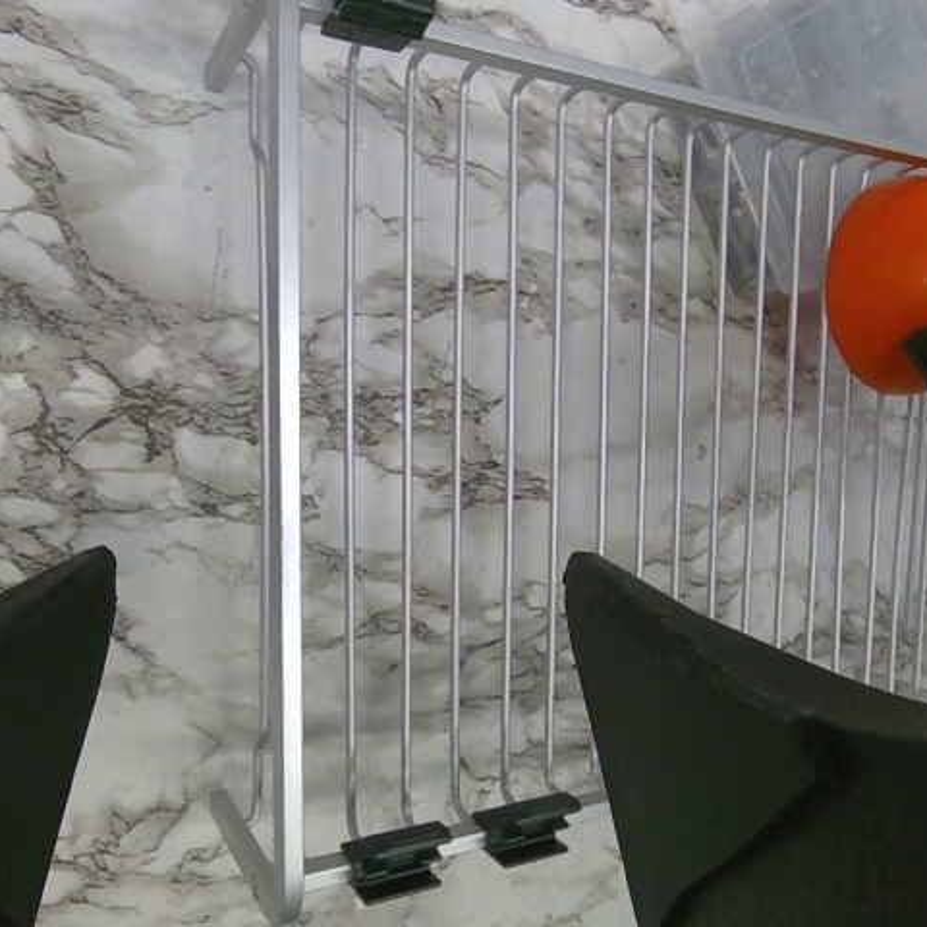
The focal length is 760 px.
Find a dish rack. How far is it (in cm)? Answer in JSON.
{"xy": [678, 429], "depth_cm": 39.9}
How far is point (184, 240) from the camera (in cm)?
29.9
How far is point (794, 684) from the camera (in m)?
0.082
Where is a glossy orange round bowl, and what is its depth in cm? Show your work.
Pixel: (904, 265)
Edge pixels: (904, 178), (904, 393)
Span in pixels = 393 − 178 = 215 px
True span ≈ 10.6 cm
Depth = focal length × true span ÷ span in pixels = 760 × 10.6 ÷ 215 = 37.5 cm
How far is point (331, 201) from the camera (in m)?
0.323
